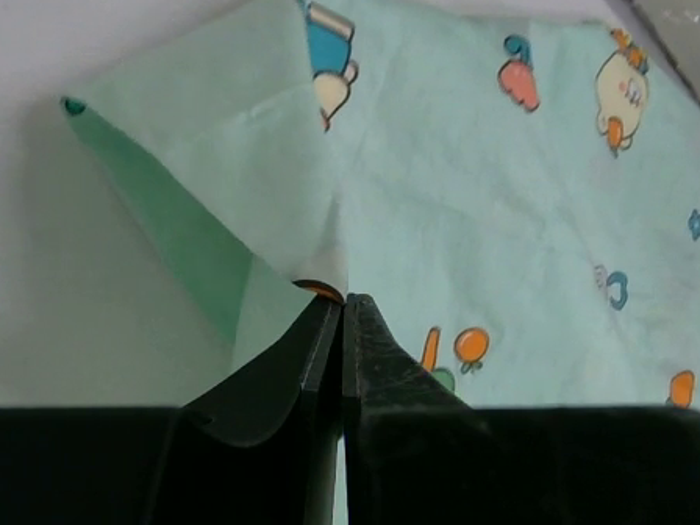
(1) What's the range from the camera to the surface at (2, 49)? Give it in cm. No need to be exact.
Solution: Its depth is about 20 centimeters.
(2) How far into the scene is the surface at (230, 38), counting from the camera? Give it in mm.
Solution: I'd say 234 millimeters.
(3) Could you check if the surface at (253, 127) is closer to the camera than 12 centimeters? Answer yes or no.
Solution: no
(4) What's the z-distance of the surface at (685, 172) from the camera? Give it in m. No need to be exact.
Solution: Approximately 0.48 meters.
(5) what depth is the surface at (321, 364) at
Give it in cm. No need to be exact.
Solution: Roughly 10 centimeters from the viewpoint.
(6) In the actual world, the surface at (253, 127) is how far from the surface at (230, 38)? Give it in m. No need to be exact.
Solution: Straight line: 0.04 meters.
